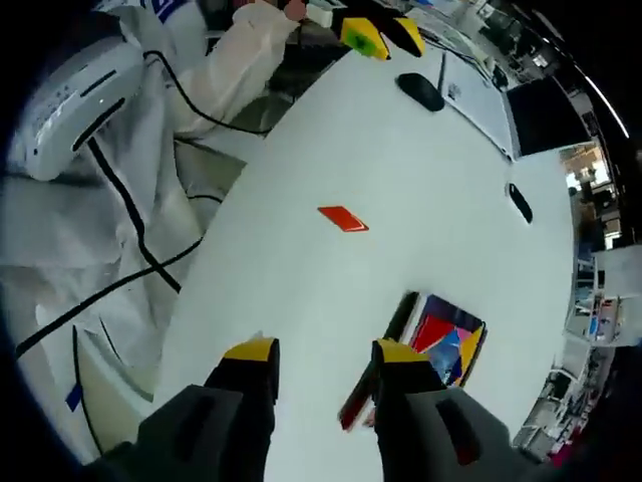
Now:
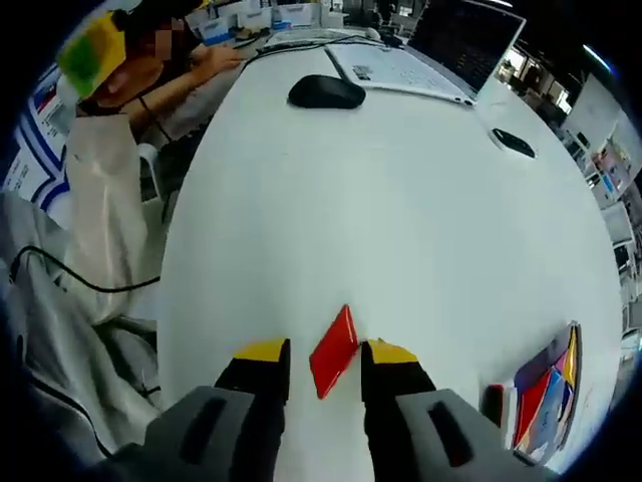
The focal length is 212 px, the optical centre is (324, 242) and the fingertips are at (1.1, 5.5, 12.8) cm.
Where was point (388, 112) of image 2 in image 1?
[450, 129]
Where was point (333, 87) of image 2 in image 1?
[427, 90]
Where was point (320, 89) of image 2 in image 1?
[418, 86]
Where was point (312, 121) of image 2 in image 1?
[402, 103]
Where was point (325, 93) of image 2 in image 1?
[420, 91]
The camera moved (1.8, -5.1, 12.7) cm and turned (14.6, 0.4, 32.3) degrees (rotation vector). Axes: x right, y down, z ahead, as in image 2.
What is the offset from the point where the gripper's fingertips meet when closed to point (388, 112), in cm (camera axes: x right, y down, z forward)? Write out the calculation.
Match in image 1: (450, 129)
Lens distortion: too large to triangulate
Estimated depth ≈ 23.4 cm
Right of the camera ≈ 8.5 cm
Down from the camera ≈ -17.2 cm
Offset = (right, down, depth) - fingertips = (8.5, -17.2, 23.4) - (1.1, 5.5, 12.8) = (7.4, -22.7, 10.6) cm
Between the fingers? no
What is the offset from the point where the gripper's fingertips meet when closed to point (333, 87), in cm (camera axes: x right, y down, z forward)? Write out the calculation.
Match in image 1: (427, 90)
Lens distortion: too large to triangulate
Estimated depth ≈ 21.6 cm
Right of the camera ≈ 1.1 cm
Down from the camera ≈ -19.6 cm
Offset = (right, down, depth) - fingertips = (1.1, -19.6, 21.6) - (1.1, 5.5, 12.8) = (0.0, -25.1, 8.8) cm
Between the fingers? no
